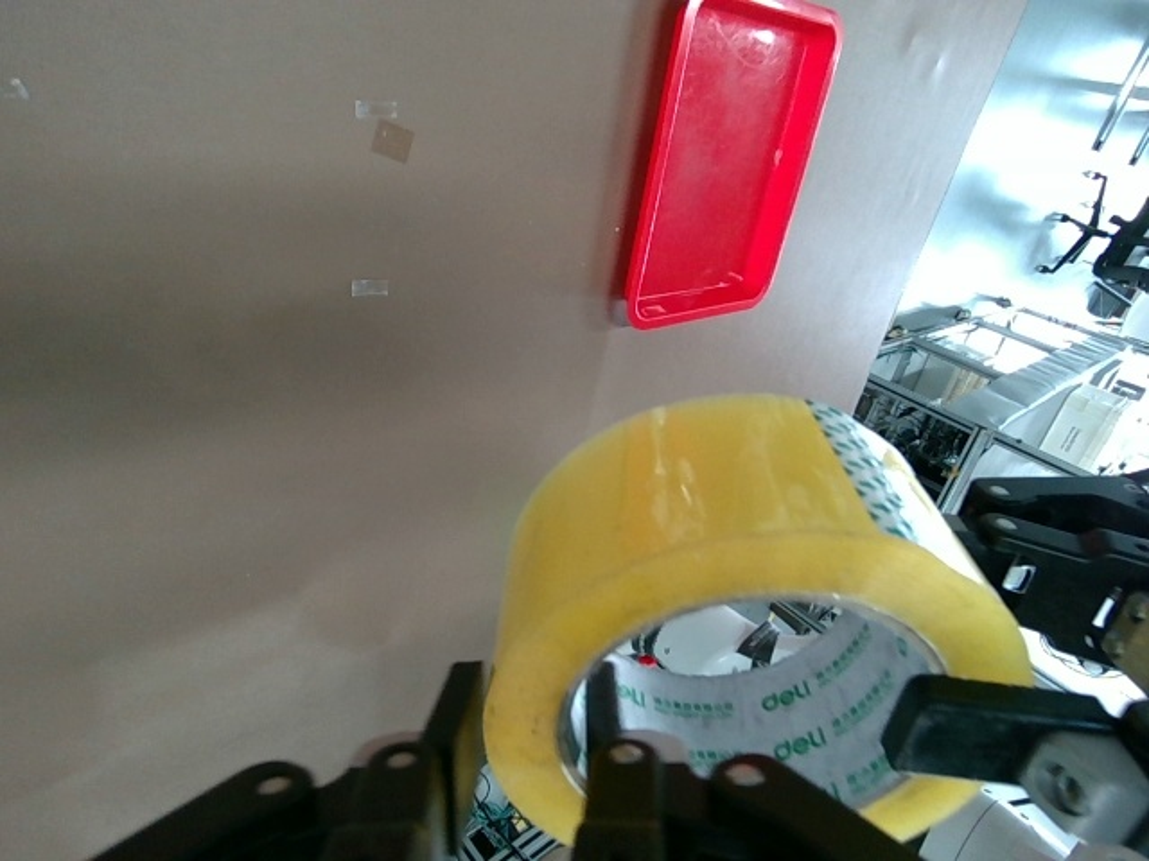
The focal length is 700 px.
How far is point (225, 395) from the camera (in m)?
0.517
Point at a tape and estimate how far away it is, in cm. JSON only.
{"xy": [751, 497], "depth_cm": 12.0}
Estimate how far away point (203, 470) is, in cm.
53.3
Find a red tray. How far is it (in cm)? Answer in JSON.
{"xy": [751, 63], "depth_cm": 71.8}
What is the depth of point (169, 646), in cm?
58.6
